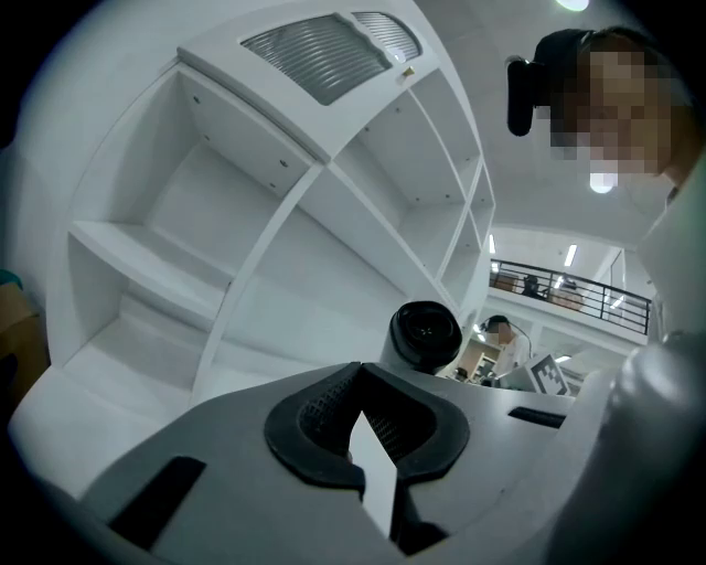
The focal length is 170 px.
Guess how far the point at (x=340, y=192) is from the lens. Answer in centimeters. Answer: 25.8
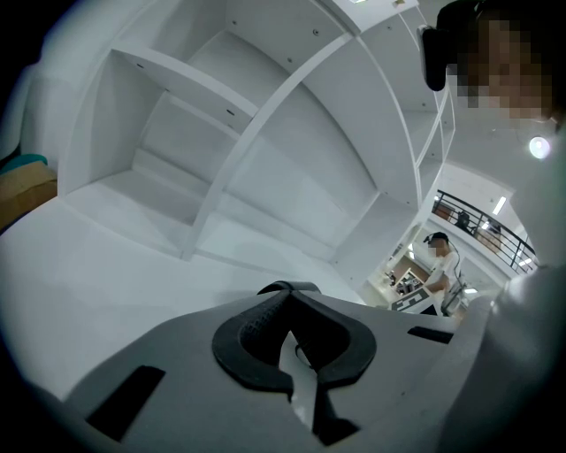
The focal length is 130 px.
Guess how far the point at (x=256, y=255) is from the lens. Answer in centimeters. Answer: 34.5
